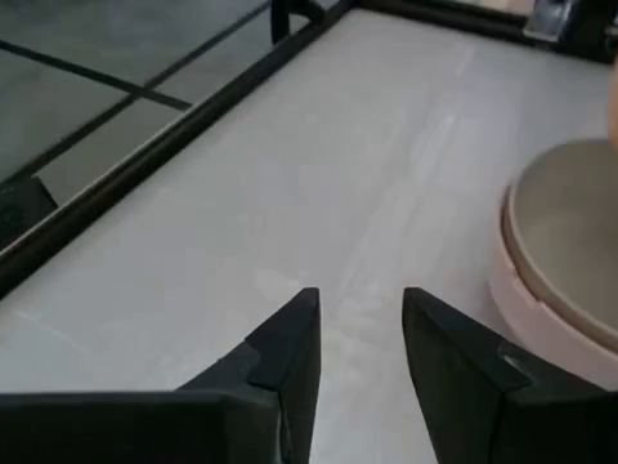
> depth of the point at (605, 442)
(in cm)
3.9
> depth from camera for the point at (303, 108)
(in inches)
21.0
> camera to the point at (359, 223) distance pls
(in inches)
15.9
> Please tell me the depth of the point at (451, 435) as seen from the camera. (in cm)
7.5
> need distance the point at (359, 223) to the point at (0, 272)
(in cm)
31.4
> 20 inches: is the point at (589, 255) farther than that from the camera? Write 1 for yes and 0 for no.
0
